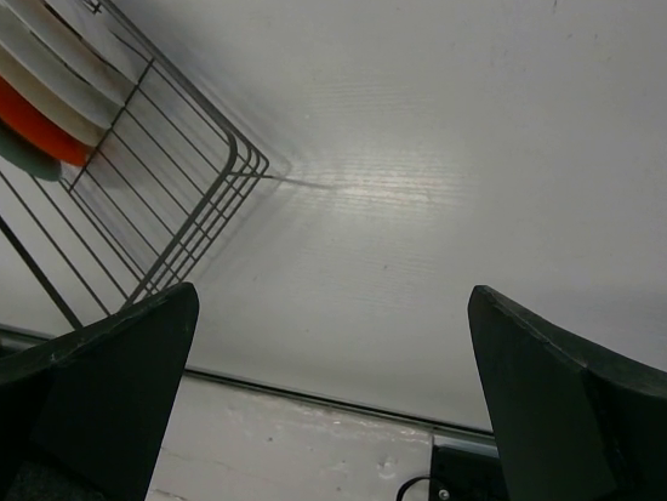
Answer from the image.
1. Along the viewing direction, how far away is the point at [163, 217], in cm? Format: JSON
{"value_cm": 54.7}
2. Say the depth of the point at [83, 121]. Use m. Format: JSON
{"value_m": 0.494}
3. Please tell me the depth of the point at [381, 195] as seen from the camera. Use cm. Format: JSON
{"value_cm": 44.9}
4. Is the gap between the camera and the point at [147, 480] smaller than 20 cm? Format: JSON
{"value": true}
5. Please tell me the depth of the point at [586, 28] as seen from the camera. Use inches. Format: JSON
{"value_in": 14.6}
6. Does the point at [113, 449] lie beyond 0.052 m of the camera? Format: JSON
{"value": true}
